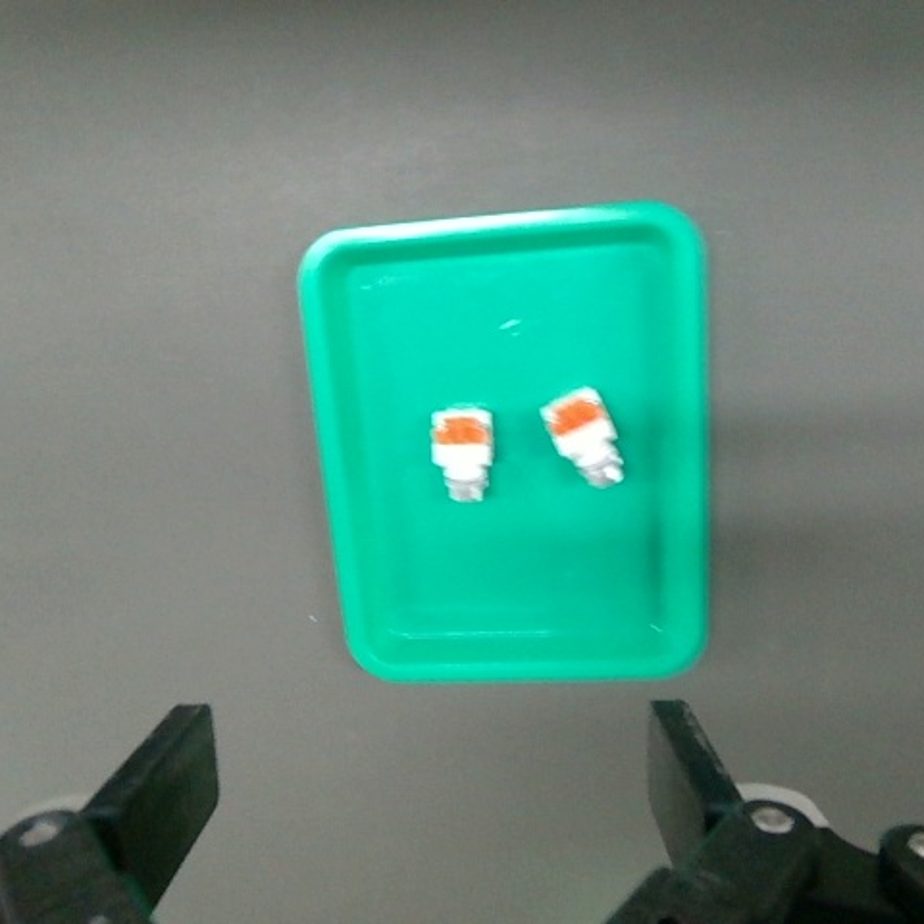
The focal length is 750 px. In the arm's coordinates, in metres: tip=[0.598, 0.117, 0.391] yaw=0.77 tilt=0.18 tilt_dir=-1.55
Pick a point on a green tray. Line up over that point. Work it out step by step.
Green tray: pixel (563, 578)
Where the gripper would land: (532, 439)
Error right in the picture ≈ 0.023 m
Error up in the picture ≈ -0.107 m
Picture right, in the arm's axes = (cos(yaw), sin(yaw)) = (cos(0.77), sin(0.77)) = (0.718, 0.696)
Picture up, in the arm's axes = (-sin(yaw), cos(yaw)) = (-0.696, 0.718)
Move = error right · picture right + error up · picture up = 0.023 · (0.718, 0.696) + (-0.107) · (-0.696, 0.718) = (0.091, -0.061) m
New position = tip + move = (0.598, 0.117) + (0.091, -0.061) = (0.689, 0.056) m
Distance to move = √(0.091² + (-0.061)²) = 0.110 m
Lined up before the move (within 0.02 m)? 0.110 ≥ 0.02, so no
